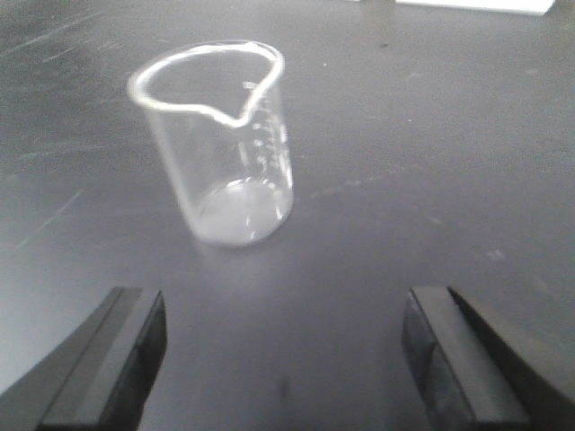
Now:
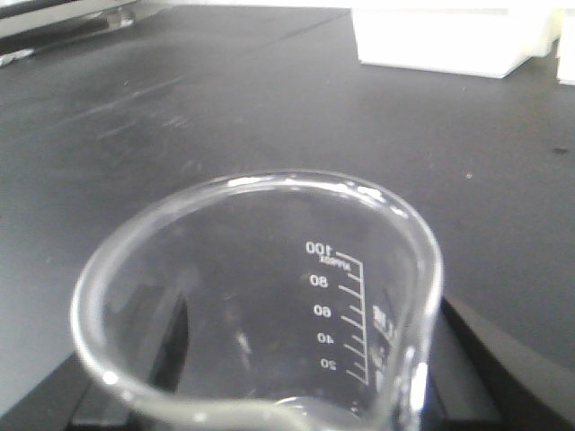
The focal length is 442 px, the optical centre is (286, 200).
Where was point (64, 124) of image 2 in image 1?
[8, 52]
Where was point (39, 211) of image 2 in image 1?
[5, 115]
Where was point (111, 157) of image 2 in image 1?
[58, 73]
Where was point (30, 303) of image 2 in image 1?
[18, 168]
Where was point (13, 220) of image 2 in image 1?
out of view
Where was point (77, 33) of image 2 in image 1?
out of view
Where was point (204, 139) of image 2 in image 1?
[137, 53]
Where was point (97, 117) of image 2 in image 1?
[37, 44]
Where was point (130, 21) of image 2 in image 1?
out of view
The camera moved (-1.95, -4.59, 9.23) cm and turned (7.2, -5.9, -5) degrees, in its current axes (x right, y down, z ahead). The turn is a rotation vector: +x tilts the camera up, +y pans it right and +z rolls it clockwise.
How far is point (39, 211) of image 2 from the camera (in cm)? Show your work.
In image 1: (5, 115)
Lens distortion: small
With the camera's turn undone = (5, 115) rotated by (-7.2, 5.9, 5) degrees = (75, 154)
Shift in y = 154 - 211 = -57 px
Pixels from centre = 154 - 200 = -46 px
Depth = (focal length * move down - pixels from centre * move ahead) / shift = (442 * (-4.59) - (-46) * 9.23) / (-57) = (-2028.78 - (-424.58)) / (-57) = -1604.2 / (-57) = 28.1 cm
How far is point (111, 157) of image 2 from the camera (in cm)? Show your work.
In image 1: (58, 73)
Lens distortion: small
With the camera's turn undone = (58, 73) rotated by (-7.2, 5.9, 5) degrees = (127, 120)
Shift in y = 120 - 157 = -37 px
Pixels from centre = 120 - 200 = -80 px
Depth = (focal length * move down - pixels from centre * move ahead) / shift = (442 * (-4.59) - (-80) * 9.23) / (-37) = (-2028.78 - (-738.4)) / (-37) = -1290.38 / (-37) = 34.9 cm
